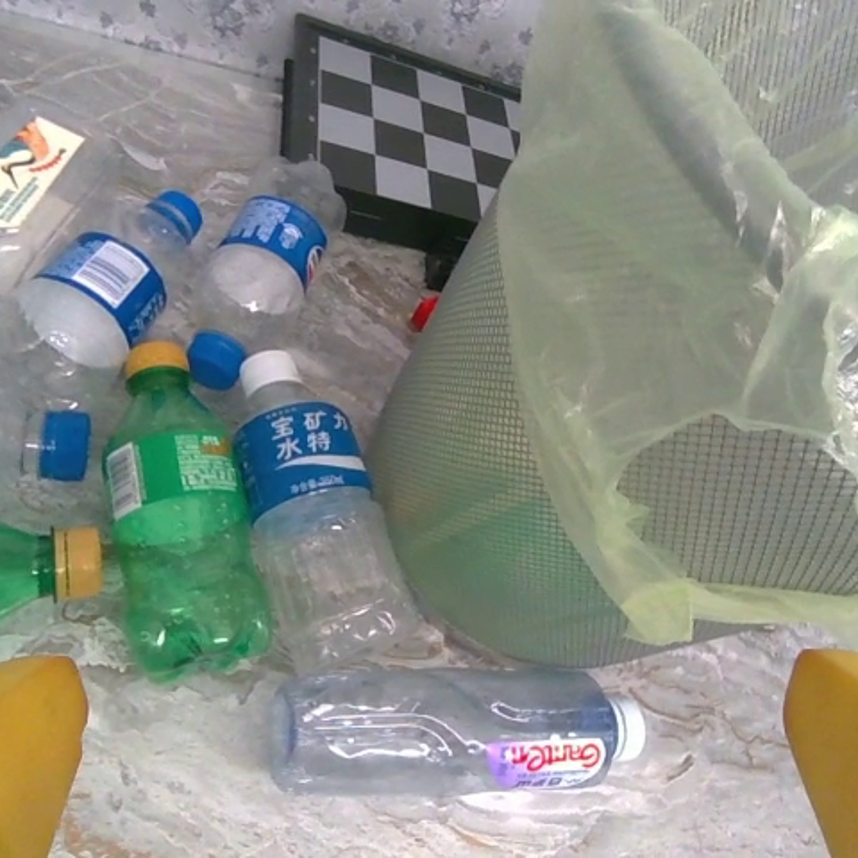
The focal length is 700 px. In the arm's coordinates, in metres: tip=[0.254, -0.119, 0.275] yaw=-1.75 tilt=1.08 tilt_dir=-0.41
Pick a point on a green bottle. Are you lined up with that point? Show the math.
Green bottle: at (181, 535)
Spot straight below the gripper: (190, 828)
Gap right in the image ≈ -0.029 m
Gap up in the image ≈ 0.104 m
Image right, in the arm's axes = (cos(yaw), sin(yaw)) = (cos(-1.75), sin(-1.75)) = (-0.178, -0.984)
Image up, in the arm's axes = (-sin(yaw), cos(yaw)) = (0.984, -0.178)
Move = gap right × image right + gap up × image up = -0.029 × (-0.178, -0.984) + 0.104 × (0.984, -0.178) = (0.107, 0.010) m
Target = tip + move = (0.254, -0.119) + (0.107, 0.010) = (0.361, -0.109) m
Length of the move = √(0.107² + 0.010²) = 0.107 m
Lined up (within 0.02 m)? 0.107 ≥ 0.02, so no
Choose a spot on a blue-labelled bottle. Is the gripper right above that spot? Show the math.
Blue-labelled bottle: at (324, 553)
Spot straight below the gripper: (190, 828)
Gap right in the image ≈ 0.032 m
Gap up in the image ≈ 0.107 m
Image right, in the arm's axes = (cos(yaw), sin(yaw)) = (cos(-1.75), sin(-1.75)) = (-0.178, -0.984)
Image up, in the arm's axes = (-sin(yaw), cos(yaw)) = (0.984, -0.178)
Move = gap right × image right + gap up × image up = 0.032 × (-0.178, -0.984) + 0.107 × (0.984, -0.178) = (0.100, -0.051) m
Target = tip + move = (0.254, -0.119) + (0.100, -0.051) = (0.354, -0.170) m
Length of the move = √(0.100² + (-0.051)²) = 0.112 m
Lined up (within 0.02 m)? 0.112 ≥ 0.02, so no
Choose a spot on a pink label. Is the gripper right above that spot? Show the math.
Pink label: at (553, 764)
Spot straight below the gripper: (190, 828)
Gap right in the image ≈ 0.148 m
Gap up in the image ≈ 0.028 m
Image right, in the arm's axes = (cos(yaw), sin(yaw)) = (cos(-1.75), sin(-1.75)) = (-0.178, -0.984)
Image up, in the arm's axes = (-sin(yaw), cos(yaw)) = (0.984, -0.178)
Move = gap right × image right + gap up × image up = 0.148 × (-0.178, -0.984) + 0.028 × (0.984, -0.178) = (0.001, -0.151) m
Target = tip + move = (0.254, -0.119) + (0.001, -0.151) = (0.255, -0.270) m
Length of the move = √(0.001² + (-0.151)²) = 0.151 m
Lined up (within 0.02 m)? 0.151 ≥ 0.02, so no
